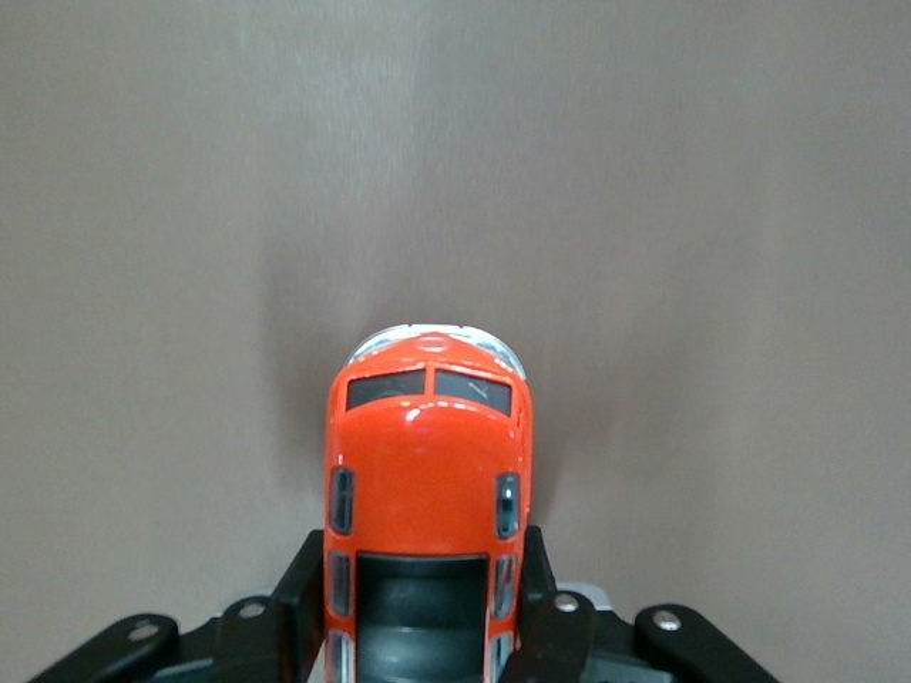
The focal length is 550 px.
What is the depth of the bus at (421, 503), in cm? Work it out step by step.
Real size ≈ 4.3 cm
Edges: (327, 502), (529, 505)
Size in pixels = √((529 − 327)² + (505 − 502)²) = 202 px
Depth = focal length × real size / size in pixels = 550 × 4.3 / 202 = 11.7 cm
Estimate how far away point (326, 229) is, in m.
0.16
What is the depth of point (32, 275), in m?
0.16
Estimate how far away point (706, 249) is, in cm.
16.0
